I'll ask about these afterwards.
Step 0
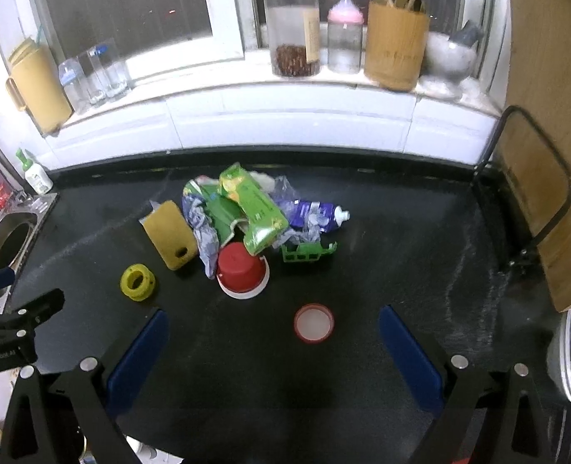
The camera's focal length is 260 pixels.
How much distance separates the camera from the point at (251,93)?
about 0.383 m
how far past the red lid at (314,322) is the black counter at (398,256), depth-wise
about 0.056 m
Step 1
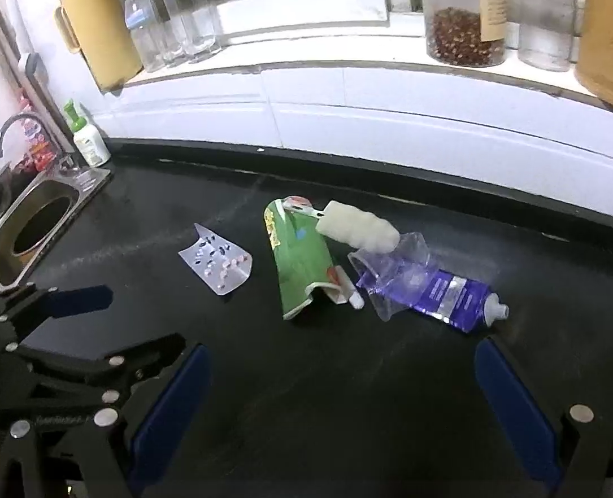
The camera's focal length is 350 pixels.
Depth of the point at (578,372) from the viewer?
about 0.230 m
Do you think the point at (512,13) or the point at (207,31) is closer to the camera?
the point at (512,13)
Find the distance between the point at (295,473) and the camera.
about 0.248 m
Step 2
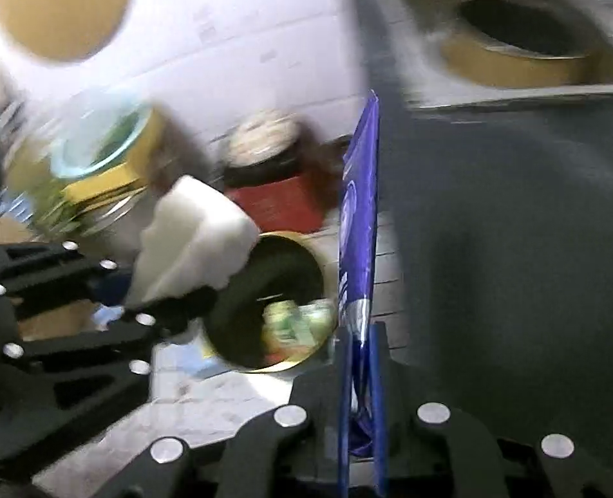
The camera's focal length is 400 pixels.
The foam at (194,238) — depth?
about 0.182 m
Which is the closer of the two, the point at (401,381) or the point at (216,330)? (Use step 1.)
the point at (401,381)
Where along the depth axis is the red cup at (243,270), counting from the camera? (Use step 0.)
about 0.320 m
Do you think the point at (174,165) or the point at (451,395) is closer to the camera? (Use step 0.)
the point at (451,395)
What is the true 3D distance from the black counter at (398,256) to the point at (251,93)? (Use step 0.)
about 0.354 m
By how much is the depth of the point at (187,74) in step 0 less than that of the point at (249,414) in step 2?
0.603 m
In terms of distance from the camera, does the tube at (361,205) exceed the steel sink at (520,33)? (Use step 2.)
no
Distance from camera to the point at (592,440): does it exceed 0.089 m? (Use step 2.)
yes
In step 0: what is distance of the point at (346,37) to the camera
about 0.320 m
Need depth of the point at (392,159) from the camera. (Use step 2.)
about 0.351 m
